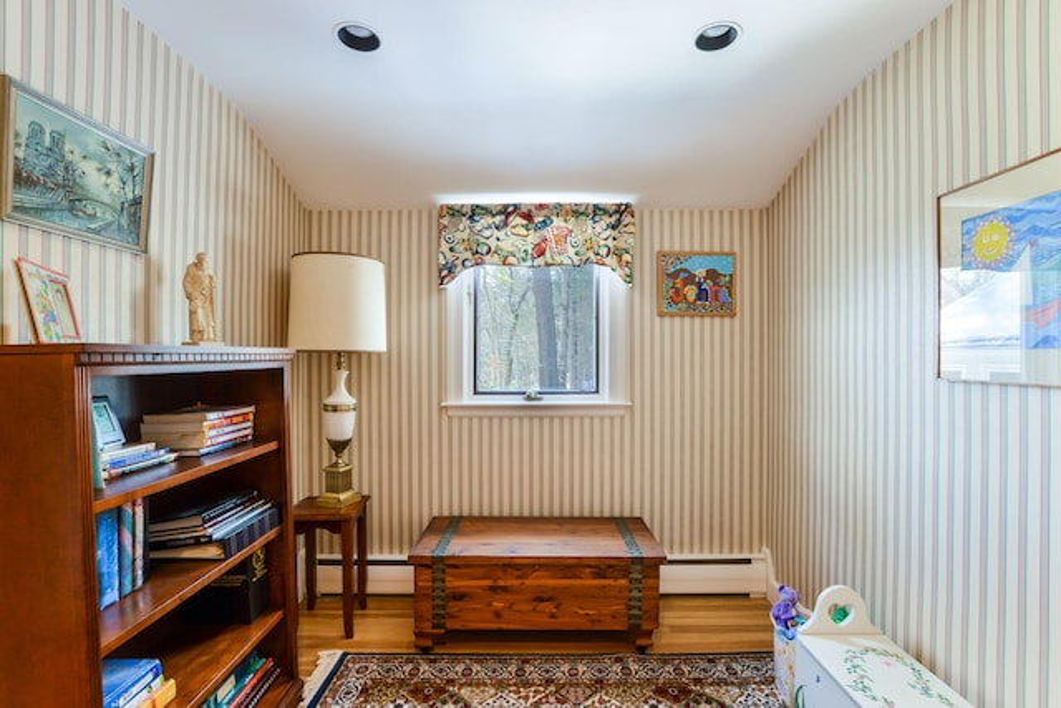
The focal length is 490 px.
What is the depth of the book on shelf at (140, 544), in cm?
128.7
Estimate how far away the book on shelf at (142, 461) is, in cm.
128.0
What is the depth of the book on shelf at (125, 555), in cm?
124.0
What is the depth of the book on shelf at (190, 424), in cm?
143.8
